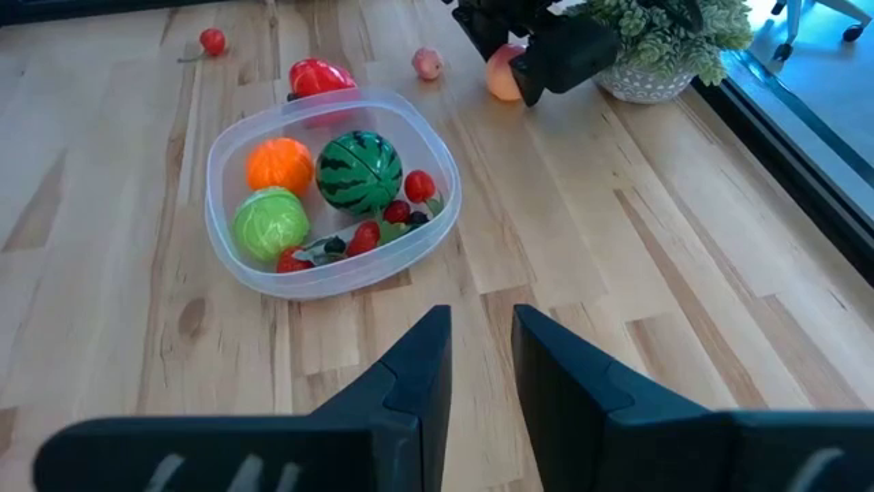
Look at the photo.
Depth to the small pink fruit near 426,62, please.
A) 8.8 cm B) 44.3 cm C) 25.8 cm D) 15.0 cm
B
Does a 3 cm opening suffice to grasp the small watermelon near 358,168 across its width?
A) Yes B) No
B
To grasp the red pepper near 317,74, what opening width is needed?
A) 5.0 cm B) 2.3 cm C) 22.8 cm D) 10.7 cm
A
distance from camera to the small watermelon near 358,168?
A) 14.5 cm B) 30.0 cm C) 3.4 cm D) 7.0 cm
B
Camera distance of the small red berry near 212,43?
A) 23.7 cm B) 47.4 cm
B
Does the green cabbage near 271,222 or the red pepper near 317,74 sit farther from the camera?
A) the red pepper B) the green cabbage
A
